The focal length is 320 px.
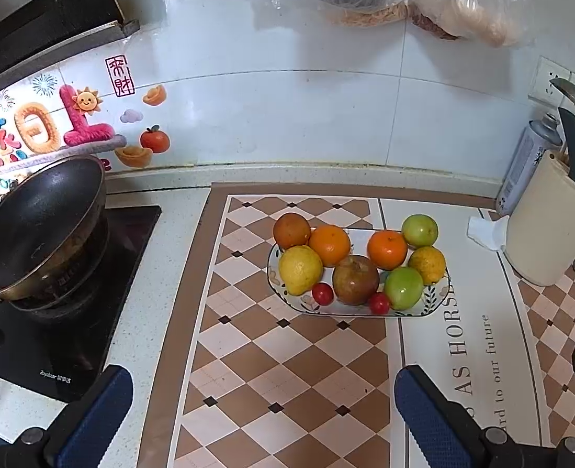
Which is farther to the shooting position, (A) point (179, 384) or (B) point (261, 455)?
(A) point (179, 384)

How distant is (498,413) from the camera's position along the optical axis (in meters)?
0.319

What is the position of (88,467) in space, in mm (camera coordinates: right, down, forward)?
(-57, 66, 60)

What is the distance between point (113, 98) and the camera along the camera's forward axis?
0.495 meters

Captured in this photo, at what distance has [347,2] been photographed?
0.993ft

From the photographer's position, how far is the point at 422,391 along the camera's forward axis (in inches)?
3.46

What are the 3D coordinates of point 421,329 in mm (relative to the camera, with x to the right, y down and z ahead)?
(195, 131, 415)

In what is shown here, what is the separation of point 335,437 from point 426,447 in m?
0.298

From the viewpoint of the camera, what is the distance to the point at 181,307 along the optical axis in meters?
0.450

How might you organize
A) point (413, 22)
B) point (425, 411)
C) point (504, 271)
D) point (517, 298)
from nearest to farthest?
point (425, 411) < point (413, 22) < point (517, 298) < point (504, 271)

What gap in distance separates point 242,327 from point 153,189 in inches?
15.36

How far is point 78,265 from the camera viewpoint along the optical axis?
40.9 cm

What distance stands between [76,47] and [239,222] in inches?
16.09

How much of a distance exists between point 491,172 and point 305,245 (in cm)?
45.2

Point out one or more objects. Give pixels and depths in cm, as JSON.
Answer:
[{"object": "wok", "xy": [35, 227], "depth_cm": 48.1}, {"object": "reddish apple", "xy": [356, 281], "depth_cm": 40.2}, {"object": "yellow lemon", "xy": [300, 270], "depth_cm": 41.9}, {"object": "white patterned plate", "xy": [437, 300], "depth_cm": 42.1}]

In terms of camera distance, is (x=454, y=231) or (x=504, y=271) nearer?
(x=504, y=271)

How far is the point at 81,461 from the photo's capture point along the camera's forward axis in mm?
58

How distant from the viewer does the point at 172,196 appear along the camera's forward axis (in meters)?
0.627
